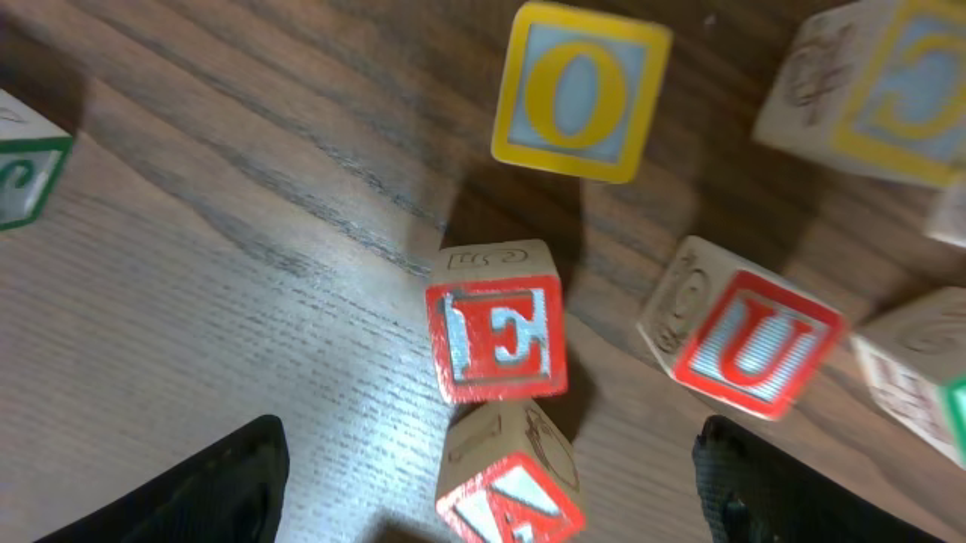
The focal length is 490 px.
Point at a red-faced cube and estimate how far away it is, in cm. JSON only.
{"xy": [494, 300], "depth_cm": 10.8}
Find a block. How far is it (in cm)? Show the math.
Location: (584, 55)
Endpoints: (503, 77), (654, 107)
Size in pixels = √((654 - 503)² + (107 - 77)²) = 154 px
Physical size ≈ 3.0 cm
Depth = focal length · physical size / size in pixels = 490 · 3.0 / 154 = 9.5 cm
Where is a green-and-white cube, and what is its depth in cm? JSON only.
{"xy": [35, 142], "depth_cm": 11.8}
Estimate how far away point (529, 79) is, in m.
0.094
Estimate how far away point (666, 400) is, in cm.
14.9
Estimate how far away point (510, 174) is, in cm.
12.9
